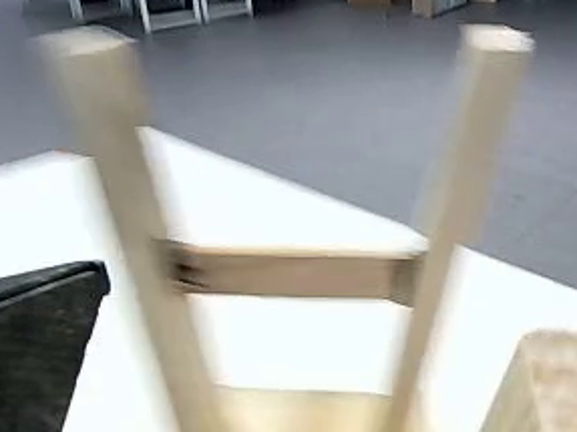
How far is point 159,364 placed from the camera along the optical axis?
0.240 metres

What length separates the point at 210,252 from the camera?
22.2 centimetres

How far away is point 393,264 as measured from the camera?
0.703ft

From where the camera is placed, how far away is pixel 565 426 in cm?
6.8
